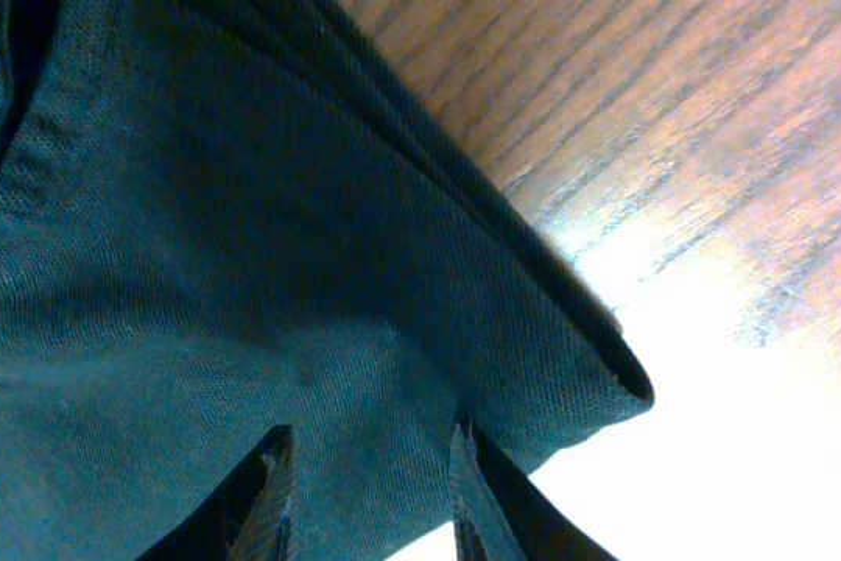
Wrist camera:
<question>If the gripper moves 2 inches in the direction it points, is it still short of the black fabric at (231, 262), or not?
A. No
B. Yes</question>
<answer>A</answer>
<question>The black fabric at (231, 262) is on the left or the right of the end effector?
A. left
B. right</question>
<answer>A</answer>
